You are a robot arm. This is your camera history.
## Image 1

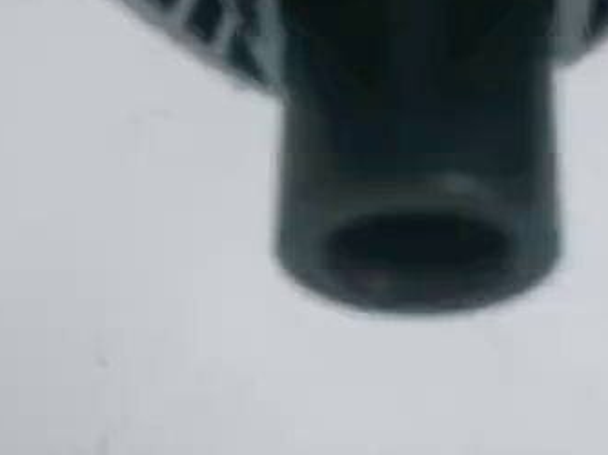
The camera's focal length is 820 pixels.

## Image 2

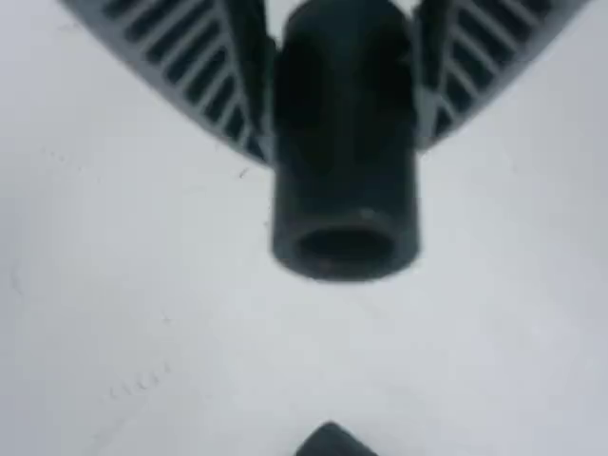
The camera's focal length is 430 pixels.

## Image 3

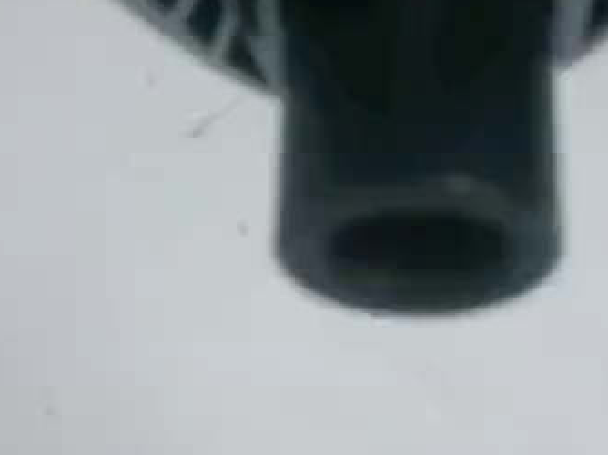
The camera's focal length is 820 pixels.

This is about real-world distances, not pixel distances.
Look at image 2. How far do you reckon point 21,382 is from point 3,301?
Roughly 45 millimeters in a straight line.
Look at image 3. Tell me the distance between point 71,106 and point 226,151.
37 millimeters or so.
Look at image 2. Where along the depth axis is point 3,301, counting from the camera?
Depth: 206 millimeters.
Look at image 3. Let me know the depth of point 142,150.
199 millimeters from the camera.
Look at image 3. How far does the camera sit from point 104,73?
Roughly 193 millimeters.
